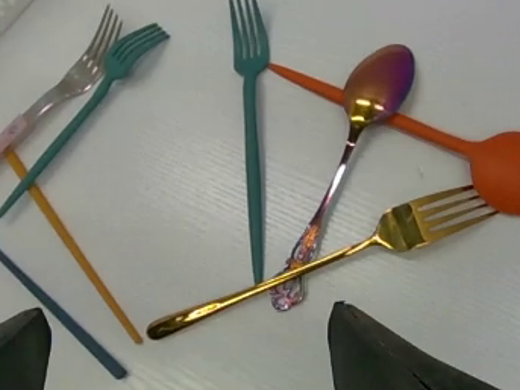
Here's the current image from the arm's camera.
- Along the gripper's forward direction, how far do the fingertips have left to the dark blue stick @ (106, 358) in inches?
- 4.2 inches
- how far r the fingers from the teal fork @ (134, 46)
I need it in inches.
- 11.5 inches
- Q: lateral offset of the dark blue stick @ (106, 358) from the end effector's fingertips. I need it in inches.
- Left 2.3 inches
